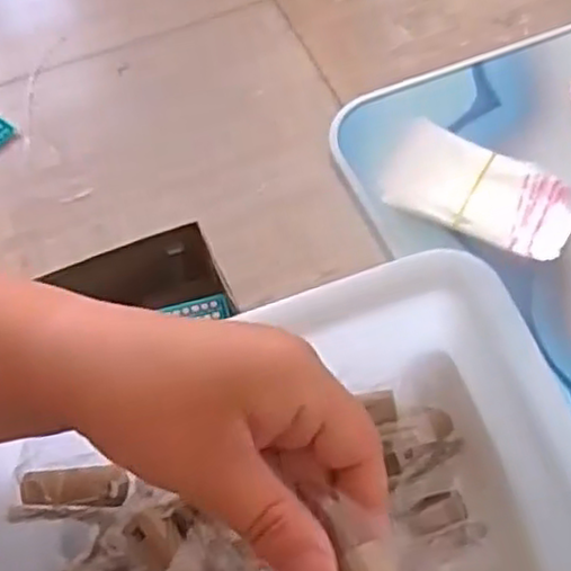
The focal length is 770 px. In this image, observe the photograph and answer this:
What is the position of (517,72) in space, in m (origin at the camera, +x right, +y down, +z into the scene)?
(0.159, -0.146, 0.524)

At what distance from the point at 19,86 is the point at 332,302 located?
1068 millimetres

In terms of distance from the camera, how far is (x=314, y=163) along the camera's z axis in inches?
45.73

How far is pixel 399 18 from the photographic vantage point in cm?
129.8

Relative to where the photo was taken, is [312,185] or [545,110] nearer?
[545,110]

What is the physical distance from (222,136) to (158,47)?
0.771 ft

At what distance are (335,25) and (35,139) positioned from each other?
53.9 cm

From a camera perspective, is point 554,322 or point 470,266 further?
point 554,322

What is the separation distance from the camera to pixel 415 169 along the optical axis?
1.544 ft

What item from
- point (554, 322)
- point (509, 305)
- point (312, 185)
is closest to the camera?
point (509, 305)

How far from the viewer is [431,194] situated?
461 mm

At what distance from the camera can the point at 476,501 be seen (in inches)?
16.22

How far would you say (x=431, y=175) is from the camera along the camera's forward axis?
0.467 m

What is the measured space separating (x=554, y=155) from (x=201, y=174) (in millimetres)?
759

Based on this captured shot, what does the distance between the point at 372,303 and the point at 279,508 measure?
6.03 inches

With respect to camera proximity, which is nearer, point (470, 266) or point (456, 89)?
point (470, 266)

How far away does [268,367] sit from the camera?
0.252 meters

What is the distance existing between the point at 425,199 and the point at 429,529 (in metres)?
0.189

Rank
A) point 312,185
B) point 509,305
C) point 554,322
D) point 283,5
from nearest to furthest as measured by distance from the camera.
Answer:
point 509,305, point 554,322, point 312,185, point 283,5

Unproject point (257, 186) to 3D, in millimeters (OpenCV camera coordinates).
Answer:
(-43, -151, 1169)

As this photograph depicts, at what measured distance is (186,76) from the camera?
4.121 feet

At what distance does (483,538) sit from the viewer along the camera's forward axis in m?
0.407

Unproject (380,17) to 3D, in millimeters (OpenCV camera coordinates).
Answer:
(163, -460, 1316)
